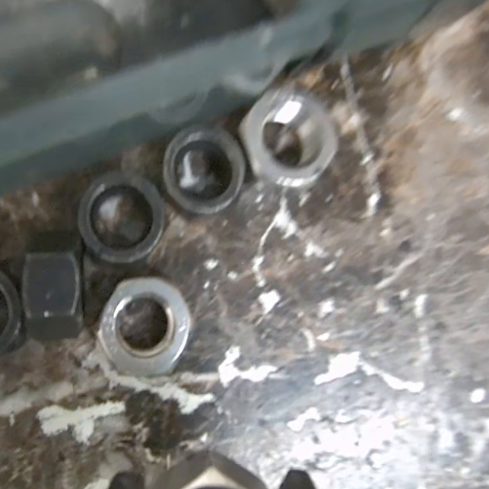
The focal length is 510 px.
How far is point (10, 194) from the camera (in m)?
0.127
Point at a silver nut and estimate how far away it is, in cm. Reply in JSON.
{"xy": [286, 108], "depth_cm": 13.2}
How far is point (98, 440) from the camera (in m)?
0.125
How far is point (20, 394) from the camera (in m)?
0.123
